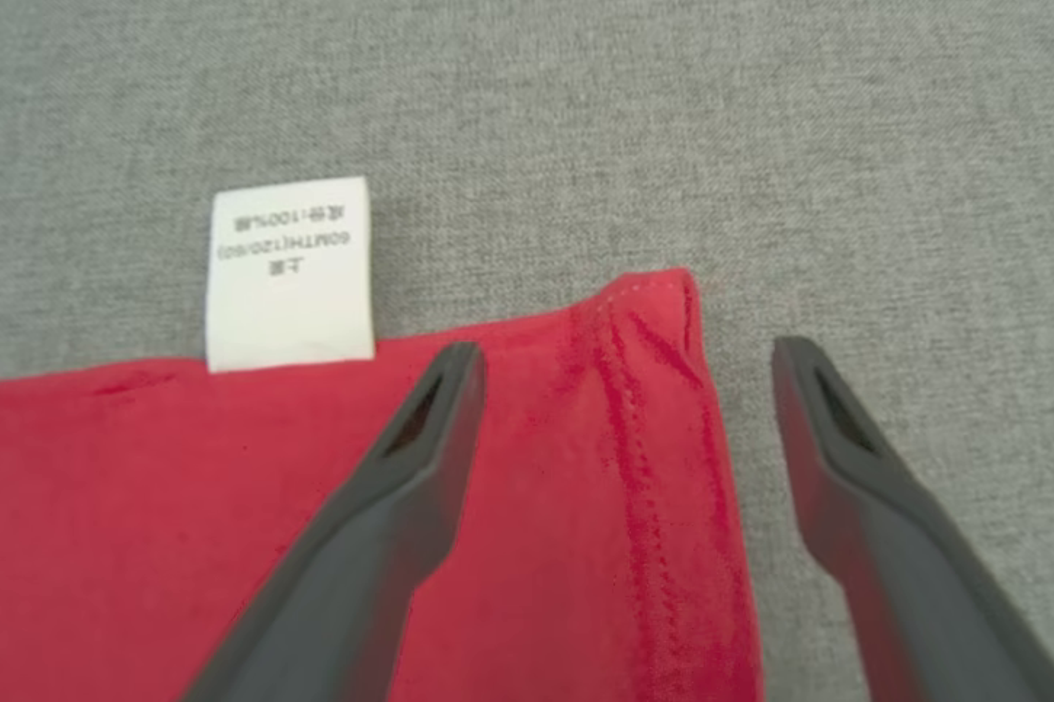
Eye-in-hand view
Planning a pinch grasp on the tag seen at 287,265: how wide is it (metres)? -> about 0.026 metres
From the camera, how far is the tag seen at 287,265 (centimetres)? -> about 12.0 centimetres
